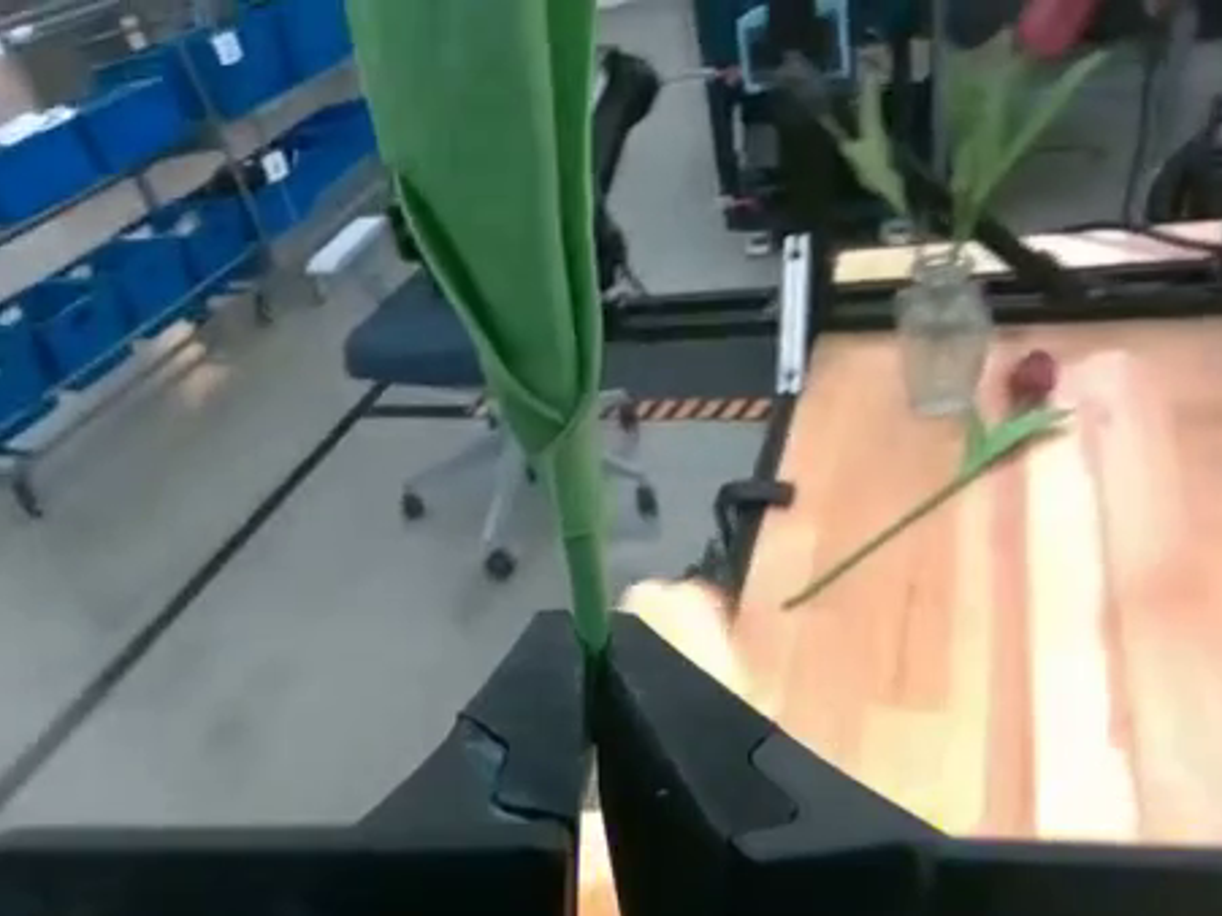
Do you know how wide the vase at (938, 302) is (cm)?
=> 7 cm.
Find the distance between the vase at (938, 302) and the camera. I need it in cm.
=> 70 cm.
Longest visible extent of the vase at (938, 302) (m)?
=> 0.14 m.
